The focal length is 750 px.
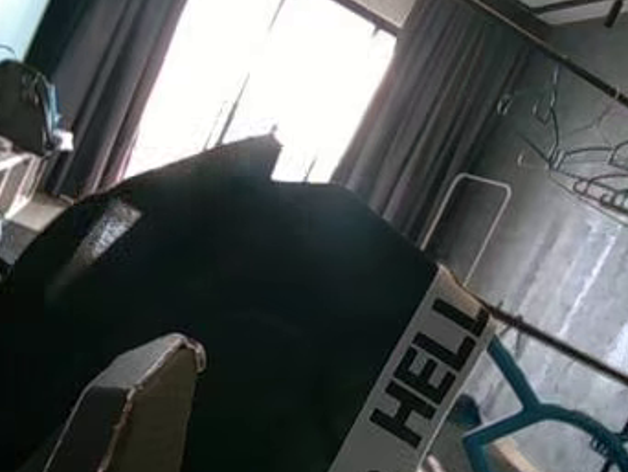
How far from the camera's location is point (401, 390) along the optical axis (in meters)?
0.213

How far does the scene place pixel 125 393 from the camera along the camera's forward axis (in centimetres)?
8.4

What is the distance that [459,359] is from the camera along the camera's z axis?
22.0cm

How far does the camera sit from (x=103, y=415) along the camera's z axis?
81 mm

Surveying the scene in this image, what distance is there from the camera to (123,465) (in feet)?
0.257

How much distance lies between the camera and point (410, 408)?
0.214 m

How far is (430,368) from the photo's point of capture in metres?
0.217
